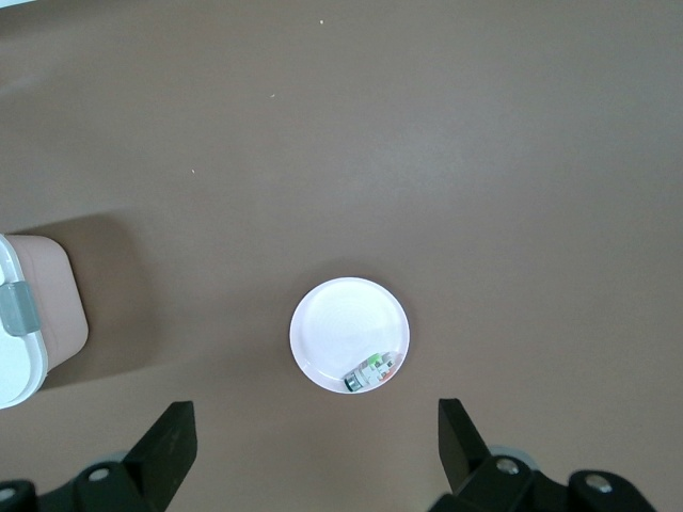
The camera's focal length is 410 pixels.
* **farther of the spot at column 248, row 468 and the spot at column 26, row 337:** The spot at column 248, row 468
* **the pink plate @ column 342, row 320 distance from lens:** 0.646 meters
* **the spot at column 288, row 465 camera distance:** 0.678 meters
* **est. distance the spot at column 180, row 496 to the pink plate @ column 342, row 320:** 0.410 meters
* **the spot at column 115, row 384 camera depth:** 0.670 meters
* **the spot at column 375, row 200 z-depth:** 0.630 meters
